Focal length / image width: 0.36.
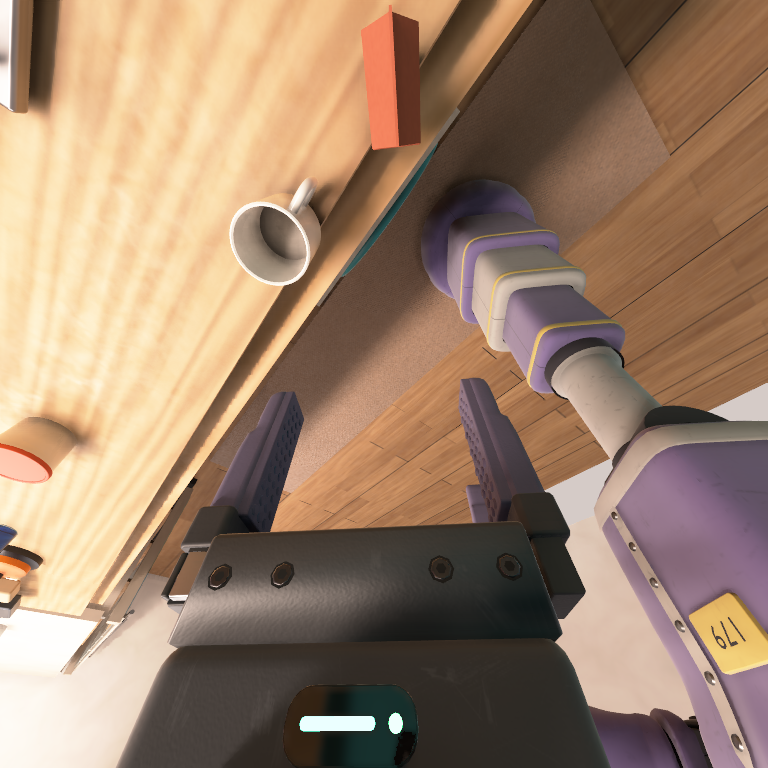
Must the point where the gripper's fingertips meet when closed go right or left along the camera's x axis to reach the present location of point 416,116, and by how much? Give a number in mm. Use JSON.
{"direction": "right", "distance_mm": 32}

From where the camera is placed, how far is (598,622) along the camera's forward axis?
7.724 feet

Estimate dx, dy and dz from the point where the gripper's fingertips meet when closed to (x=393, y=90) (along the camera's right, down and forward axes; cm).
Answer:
(1.0, -23.6, 10.6)

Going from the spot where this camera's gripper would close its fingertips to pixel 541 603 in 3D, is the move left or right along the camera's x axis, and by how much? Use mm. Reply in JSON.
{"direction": "right", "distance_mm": 30}

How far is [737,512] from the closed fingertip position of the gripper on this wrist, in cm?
32.8

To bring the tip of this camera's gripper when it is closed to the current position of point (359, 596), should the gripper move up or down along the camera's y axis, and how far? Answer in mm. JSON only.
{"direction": "down", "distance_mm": 33}

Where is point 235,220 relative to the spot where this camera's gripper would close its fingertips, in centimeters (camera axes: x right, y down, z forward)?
(-15.9, -18.5, 19.9)

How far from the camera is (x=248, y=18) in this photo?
29.9 centimetres

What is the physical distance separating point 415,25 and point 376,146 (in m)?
0.084

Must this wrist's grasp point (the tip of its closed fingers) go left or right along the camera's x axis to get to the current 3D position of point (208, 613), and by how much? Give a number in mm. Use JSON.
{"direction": "left", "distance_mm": 30}

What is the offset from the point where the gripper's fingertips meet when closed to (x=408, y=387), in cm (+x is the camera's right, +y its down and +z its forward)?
(14.9, 1.4, 167.3)

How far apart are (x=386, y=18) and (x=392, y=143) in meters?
0.073

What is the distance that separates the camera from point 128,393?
606 mm

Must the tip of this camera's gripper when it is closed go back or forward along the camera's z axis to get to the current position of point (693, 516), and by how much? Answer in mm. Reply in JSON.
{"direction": "forward", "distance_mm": 140}

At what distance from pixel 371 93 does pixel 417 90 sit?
0.135ft

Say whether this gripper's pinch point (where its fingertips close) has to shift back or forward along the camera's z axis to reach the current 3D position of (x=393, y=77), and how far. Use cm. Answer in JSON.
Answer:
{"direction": "forward", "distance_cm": 10.1}

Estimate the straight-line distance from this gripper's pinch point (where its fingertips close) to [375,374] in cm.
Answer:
161.6

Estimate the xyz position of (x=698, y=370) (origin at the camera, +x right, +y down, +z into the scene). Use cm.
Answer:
(179.6, -7.7, 172.5)

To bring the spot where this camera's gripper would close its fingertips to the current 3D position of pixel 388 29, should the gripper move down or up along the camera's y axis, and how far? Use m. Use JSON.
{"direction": "up", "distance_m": 0.273}

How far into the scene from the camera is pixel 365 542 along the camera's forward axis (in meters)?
0.064
